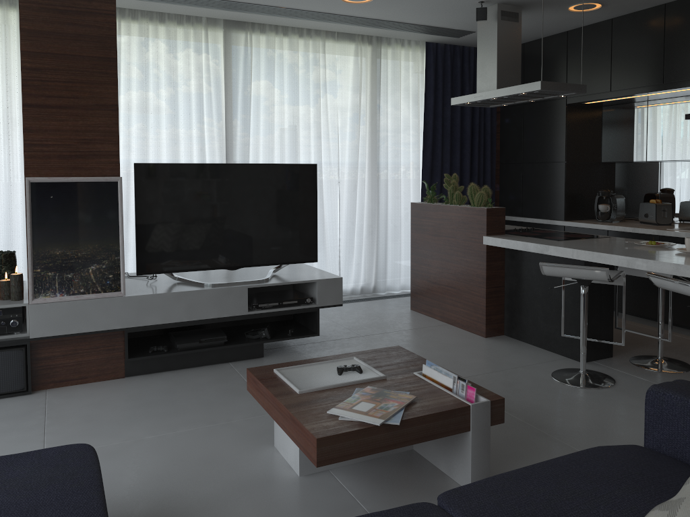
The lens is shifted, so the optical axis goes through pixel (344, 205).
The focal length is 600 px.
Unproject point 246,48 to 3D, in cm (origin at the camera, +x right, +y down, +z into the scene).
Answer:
(-87, -139, 527)

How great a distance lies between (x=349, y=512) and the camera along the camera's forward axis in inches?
84.3

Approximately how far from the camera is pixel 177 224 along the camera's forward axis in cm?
381

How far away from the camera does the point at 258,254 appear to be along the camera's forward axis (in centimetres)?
405

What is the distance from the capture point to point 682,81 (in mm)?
4566

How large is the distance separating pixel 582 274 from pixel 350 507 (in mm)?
1849

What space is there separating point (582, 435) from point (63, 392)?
2.75 metres

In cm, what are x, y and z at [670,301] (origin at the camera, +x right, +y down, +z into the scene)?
(192, 57, 352)

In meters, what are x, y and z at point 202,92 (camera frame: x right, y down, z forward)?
(-1.23, -0.98, 5.14)

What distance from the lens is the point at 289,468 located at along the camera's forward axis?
8.07 feet

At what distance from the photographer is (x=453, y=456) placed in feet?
7.76

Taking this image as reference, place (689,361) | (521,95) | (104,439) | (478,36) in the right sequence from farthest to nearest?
(478,36) > (521,95) > (689,361) > (104,439)

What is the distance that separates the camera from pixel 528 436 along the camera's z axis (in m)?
2.76

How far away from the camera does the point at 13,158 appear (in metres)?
4.57

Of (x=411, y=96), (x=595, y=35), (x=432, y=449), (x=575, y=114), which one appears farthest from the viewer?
(x=411, y=96)

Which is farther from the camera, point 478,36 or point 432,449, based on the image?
point 478,36

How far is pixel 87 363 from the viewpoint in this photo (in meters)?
3.47

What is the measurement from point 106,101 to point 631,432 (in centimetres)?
327

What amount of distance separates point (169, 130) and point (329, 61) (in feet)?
5.39

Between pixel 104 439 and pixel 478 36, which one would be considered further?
pixel 478 36

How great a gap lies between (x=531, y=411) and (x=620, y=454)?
1.15 meters

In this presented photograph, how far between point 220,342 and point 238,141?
2.15 m

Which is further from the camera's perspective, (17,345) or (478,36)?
(478,36)
